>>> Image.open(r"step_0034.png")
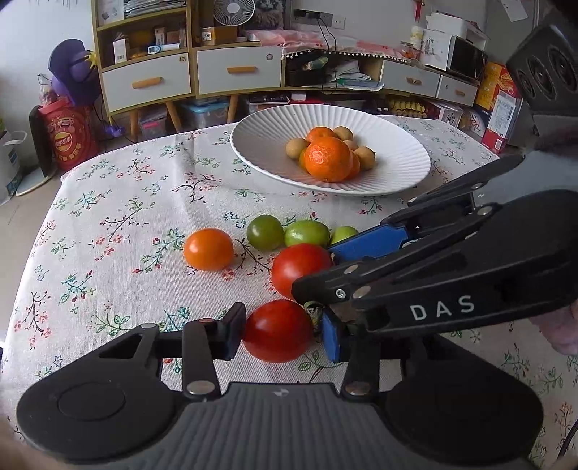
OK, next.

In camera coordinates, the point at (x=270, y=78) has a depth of 100.3 centimeters.
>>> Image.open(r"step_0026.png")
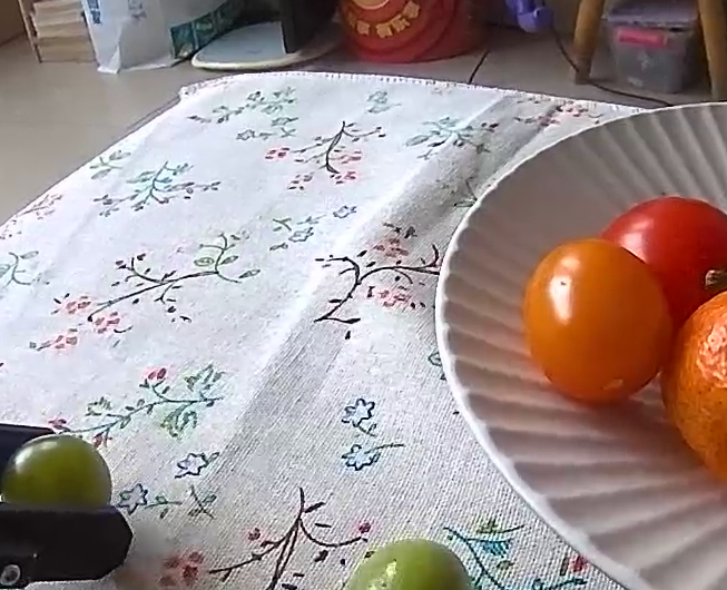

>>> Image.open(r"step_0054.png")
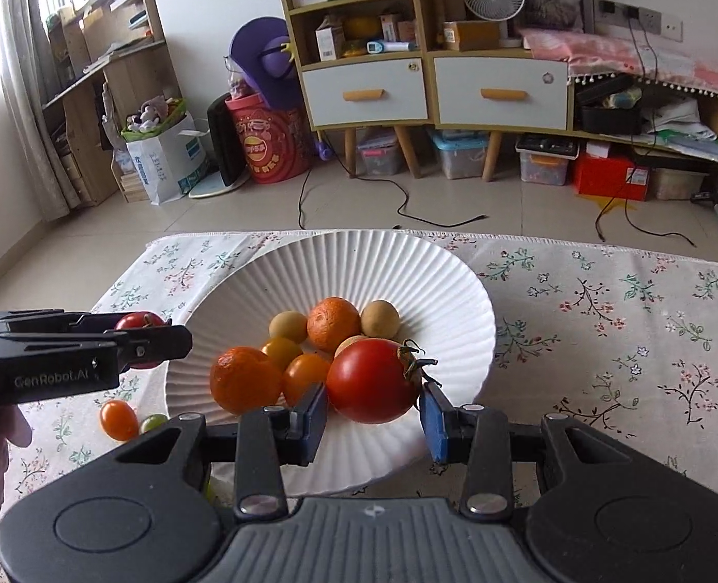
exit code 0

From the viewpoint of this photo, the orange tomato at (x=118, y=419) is 23.0 centimeters away.
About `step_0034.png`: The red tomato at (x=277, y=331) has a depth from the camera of 13.0 centimeters.
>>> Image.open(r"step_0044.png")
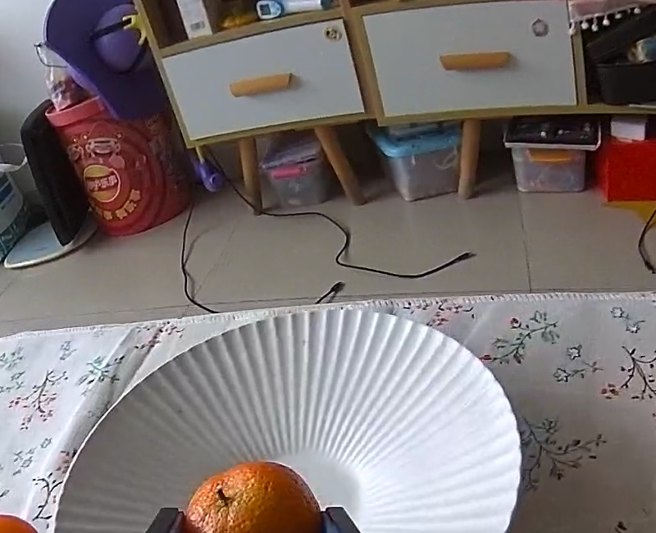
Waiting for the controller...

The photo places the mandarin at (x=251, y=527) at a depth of 11.7 centimeters.
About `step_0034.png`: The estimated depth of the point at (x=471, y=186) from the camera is 11.5 centimeters.
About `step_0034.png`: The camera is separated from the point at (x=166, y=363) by 14.1 centimeters.
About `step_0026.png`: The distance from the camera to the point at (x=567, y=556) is 17.0 centimeters.
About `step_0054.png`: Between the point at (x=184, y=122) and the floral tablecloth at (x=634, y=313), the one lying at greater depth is the point at (x=184, y=122).
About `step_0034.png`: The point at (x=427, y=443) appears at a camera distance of 3.5 centimeters.
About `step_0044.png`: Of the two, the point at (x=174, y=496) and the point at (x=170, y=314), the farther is the point at (x=170, y=314).
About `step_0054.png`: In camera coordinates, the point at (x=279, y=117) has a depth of 121.9 centimeters.
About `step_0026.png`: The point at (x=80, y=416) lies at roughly 23.5 centimeters from the camera.
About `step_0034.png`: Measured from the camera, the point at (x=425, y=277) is 7.4 centimeters away.
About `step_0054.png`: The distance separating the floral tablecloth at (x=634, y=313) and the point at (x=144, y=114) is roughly 163.9 centimeters.
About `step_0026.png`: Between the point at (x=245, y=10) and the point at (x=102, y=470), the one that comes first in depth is the point at (x=102, y=470).
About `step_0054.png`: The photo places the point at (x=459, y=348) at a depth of 20.9 centimeters.
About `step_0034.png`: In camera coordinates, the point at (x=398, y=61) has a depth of 106.6 centimeters.
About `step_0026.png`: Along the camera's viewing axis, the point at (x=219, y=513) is 19.7 centimeters out.
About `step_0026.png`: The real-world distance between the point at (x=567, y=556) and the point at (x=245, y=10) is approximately 160.8 centimeters.
